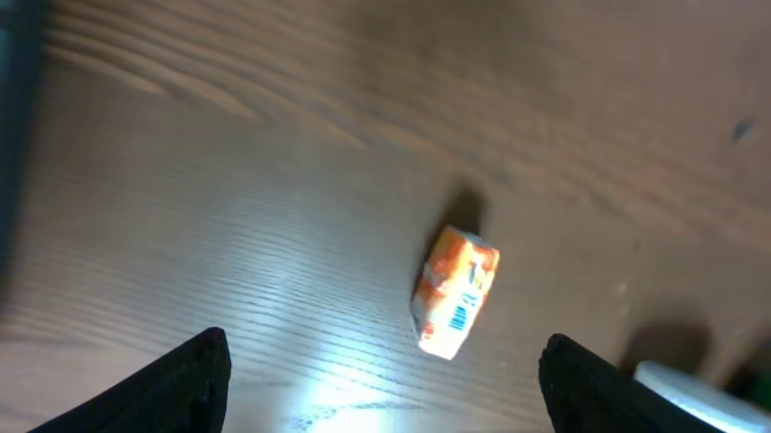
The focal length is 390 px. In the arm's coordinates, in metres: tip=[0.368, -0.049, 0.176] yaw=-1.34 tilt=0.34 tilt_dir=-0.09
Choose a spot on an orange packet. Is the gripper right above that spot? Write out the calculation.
Orange packet: pixel (461, 266)
Going straight down, the gripper lands at: (357, 230)
Gap right in the picture ≈ 0.061 m
Gap up in the picture ≈ -0.014 m
Picture right, in the arm's axes = (cos(yaw), sin(yaw)) = (cos(-1.34), sin(-1.34)) = (0.229, -0.973)
Picture up, in the arm's axes = (-sin(yaw), cos(yaw)) = (0.973, 0.229)
Move = gap right · picture right + gap up · picture up = 0.061 · (0.229, -0.973) + (-0.014) · (0.973, 0.229) = (0.000, -0.063) m
New position = tip + move = (0.368, -0.049) + (0.000, -0.063) = (0.368, -0.112) m
Length of the move = √(0.000² + (-0.063)²) = 0.063 m
Lined up (within 0.02 m)? 0.063 ≥ 0.02, so no
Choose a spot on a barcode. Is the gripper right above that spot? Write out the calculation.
Barcode: pixel (459, 318)
Going straight down, the gripper lands at: (357, 230)
Gap right in the picture ≈ 0.060 m
Gap up in the picture ≈ -0.046 m
Picture right, in the arm's axes = (cos(yaw), sin(yaw)) = (cos(-1.34), sin(-1.34)) = (0.229, -0.973)
Picture up, in the arm's axes = (-sin(yaw), cos(yaw)) = (0.973, 0.229)
Move = gap right · picture right + gap up · picture up = 0.060 · (0.229, -0.973) + (-0.046) · (0.973, 0.229) = (-0.031, -0.069) m
New position = tip + move = (0.368, -0.049) + (-0.031, -0.069) = (0.337, -0.118) m
Length of the move = √((-0.031)² + (-0.069)²) = 0.076 m
Lined up (within 0.02 m)? 0.076 ≥ 0.02, so no
